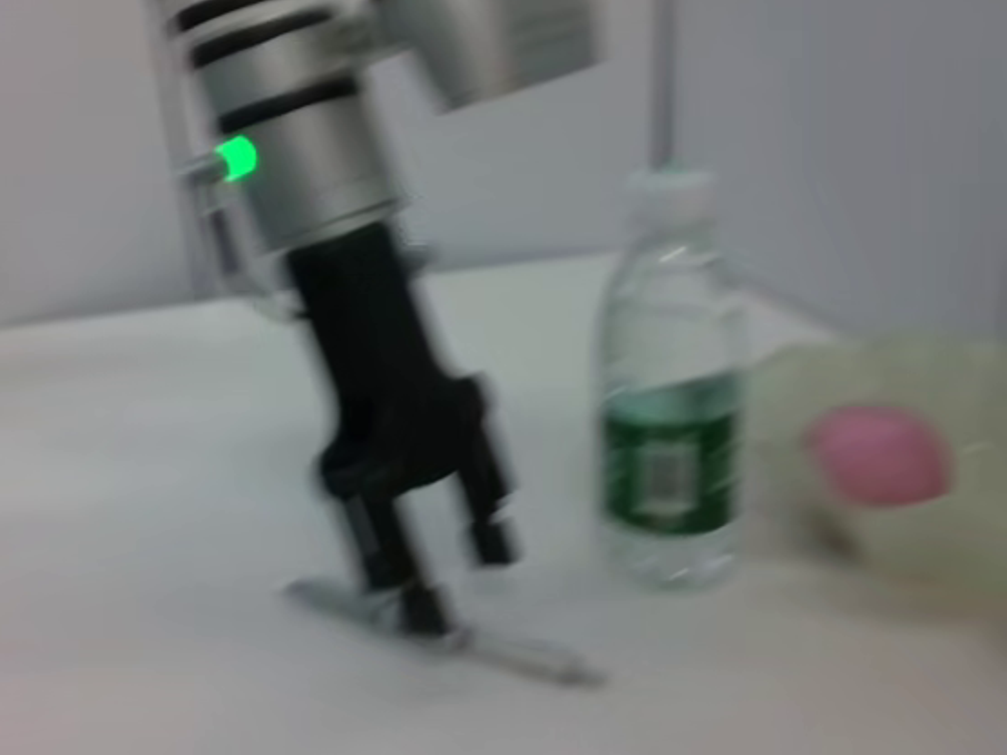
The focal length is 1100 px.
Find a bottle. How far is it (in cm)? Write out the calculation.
Position in the image: (674, 354)
Edge pixels: (674, 171), (674, 587)
Apparent size = 587 - 171 = 416 px
Physical size ≈ 17.9 cm
Distance from the camera = focal length · physical size / apparent size = 1100 · 17.9 / 416 = 47.3 cm
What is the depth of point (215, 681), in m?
0.434
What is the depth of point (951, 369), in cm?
58.4
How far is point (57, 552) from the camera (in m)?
0.533
